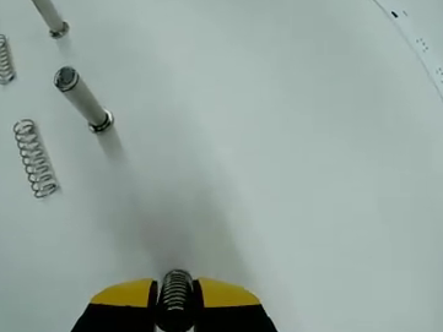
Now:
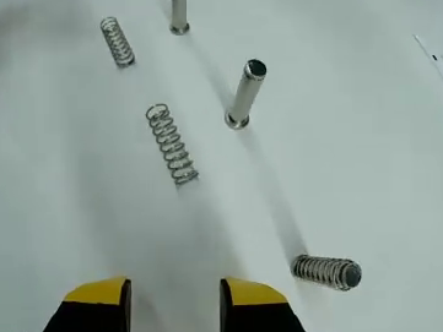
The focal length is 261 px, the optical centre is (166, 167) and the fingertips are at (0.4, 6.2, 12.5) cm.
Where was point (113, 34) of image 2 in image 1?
[0, 51]
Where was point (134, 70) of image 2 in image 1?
[16, 84]
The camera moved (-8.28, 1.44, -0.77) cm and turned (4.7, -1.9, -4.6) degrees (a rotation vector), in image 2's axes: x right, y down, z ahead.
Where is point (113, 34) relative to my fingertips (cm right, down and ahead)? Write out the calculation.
Same point in image 1: (0, 51)
Lens distortion: too large to triangulate
Estimated depth ~ 19.1 cm
Right of the camera ~ -4.4 cm
Down from the camera ~ -10.9 cm
Offset = (right, down, depth) - fingertips = (-4.4, -10.9, 19.1) - (0.4, 6.2, 12.5) = (-4.8, -17.1, 6.6) cm
Between the fingers? no
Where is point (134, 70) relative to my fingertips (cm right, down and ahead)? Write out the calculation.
Same point in image 1: (16, 84)
Lens distortion: too large to triangulate
Estimated depth ~ 18.7 cm
Right of the camera ~ -2.5 cm
Down from the camera ~ -7.4 cm
Offset = (right, down, depth) - fingertips = (-2.5, -7.4, 18.7) - (0.4, 6.2, 12.5) = (-2.9, -13.6, 6.2) cm
Between the fingers? no
